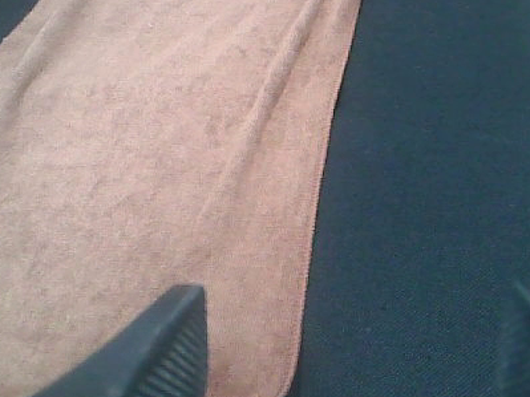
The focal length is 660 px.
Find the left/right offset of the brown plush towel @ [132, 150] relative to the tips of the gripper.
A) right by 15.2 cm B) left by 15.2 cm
B)
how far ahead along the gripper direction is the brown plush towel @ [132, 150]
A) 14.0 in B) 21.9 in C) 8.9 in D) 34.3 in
A)
